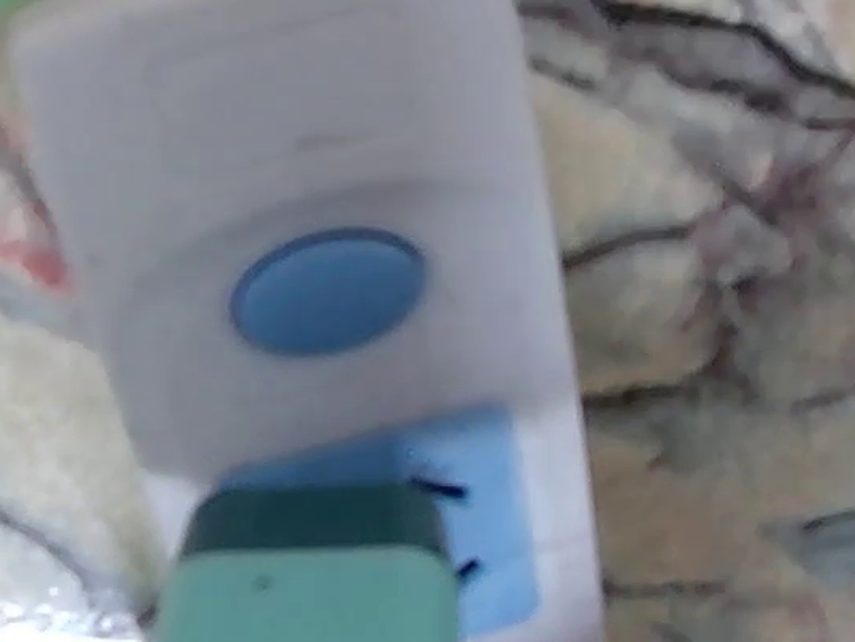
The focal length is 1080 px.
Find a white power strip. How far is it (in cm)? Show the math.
Position in the image: (286, 140)
Endpoints: (87, 334), (557, 255)
Span in the image = sqrt((557 - 87)^2 + (334 - 255)^2) = 477 px
True span: about 5.1 cm
Depth = focal length * true span / span in the image = 1080 * 5.1 / 477 = 11.5 cm
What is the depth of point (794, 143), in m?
0.160
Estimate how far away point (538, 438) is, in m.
0.120
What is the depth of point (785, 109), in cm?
15.9
